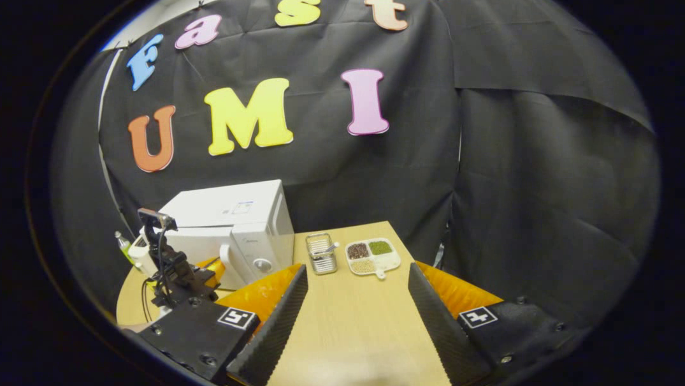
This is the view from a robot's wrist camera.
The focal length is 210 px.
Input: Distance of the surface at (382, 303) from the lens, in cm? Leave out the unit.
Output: 45.7
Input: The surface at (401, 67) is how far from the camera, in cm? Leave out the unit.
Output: 71.7
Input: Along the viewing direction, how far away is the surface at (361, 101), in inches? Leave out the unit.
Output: 30.2
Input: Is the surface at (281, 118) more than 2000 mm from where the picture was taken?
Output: nope
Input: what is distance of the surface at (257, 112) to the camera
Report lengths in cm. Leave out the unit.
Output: 71.2
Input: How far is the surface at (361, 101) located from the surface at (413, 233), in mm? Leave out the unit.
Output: 817
